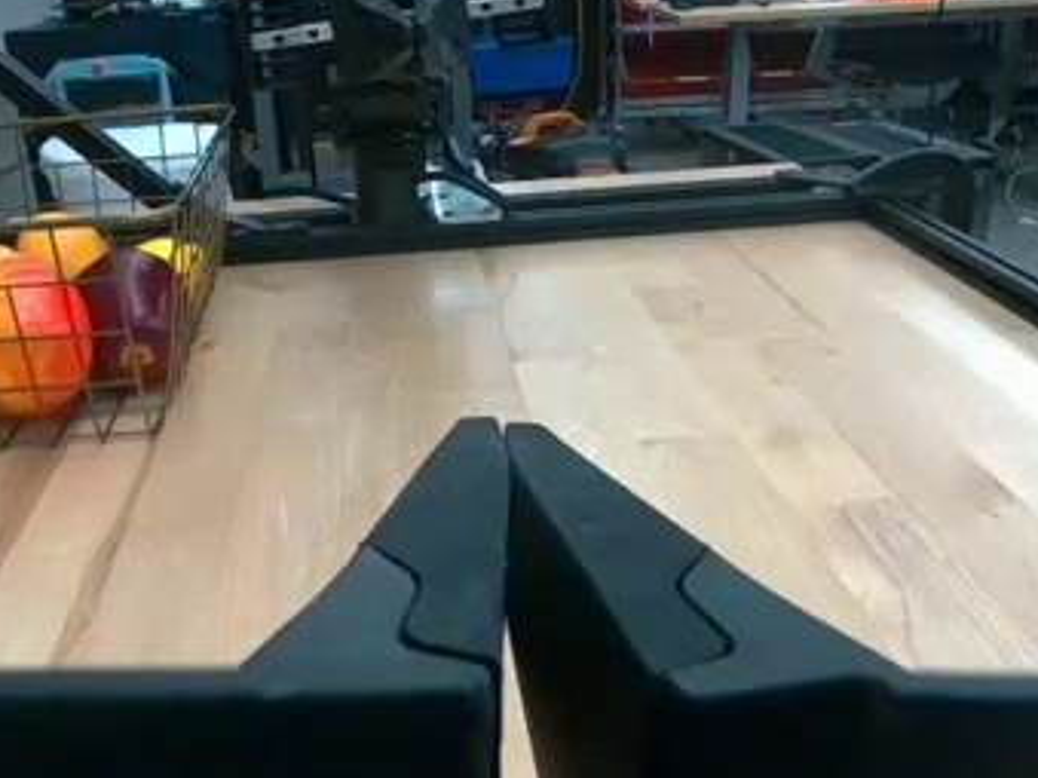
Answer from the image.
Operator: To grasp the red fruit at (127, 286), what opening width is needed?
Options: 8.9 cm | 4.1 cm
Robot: 4.1 cm
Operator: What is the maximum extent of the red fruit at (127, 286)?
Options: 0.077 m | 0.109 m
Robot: 0.077 m
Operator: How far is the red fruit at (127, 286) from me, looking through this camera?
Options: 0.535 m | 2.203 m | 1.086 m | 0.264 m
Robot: 0.535 m
